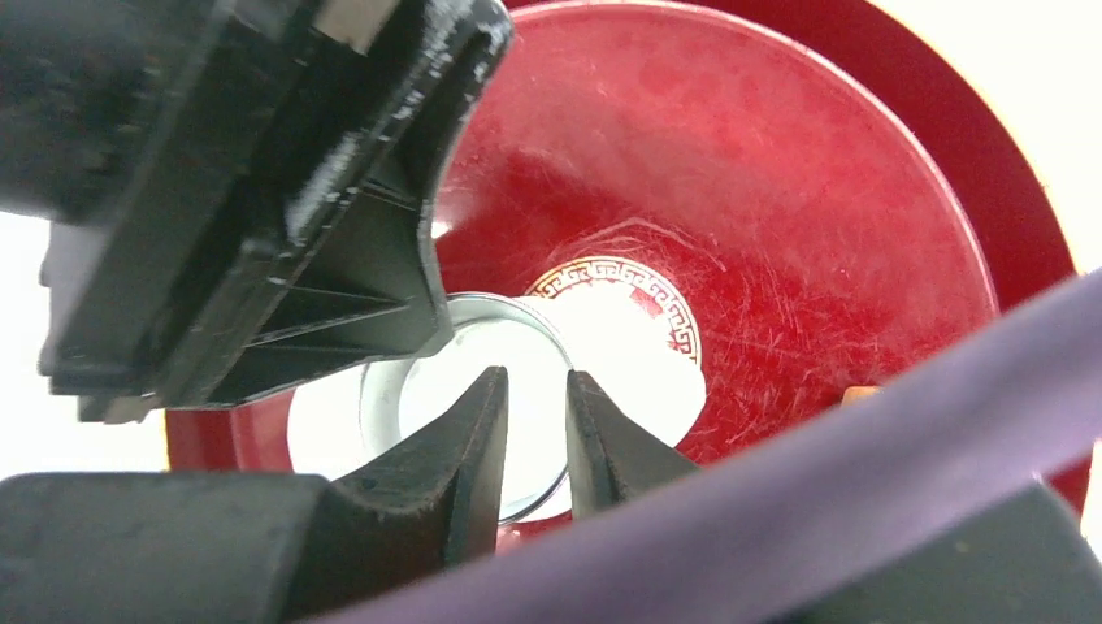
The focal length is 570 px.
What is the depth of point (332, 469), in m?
0.20
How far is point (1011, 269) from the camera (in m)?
0.19
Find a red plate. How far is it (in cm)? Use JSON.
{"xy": [679, 148], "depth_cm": 21.7}
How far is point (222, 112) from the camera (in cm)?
7.1
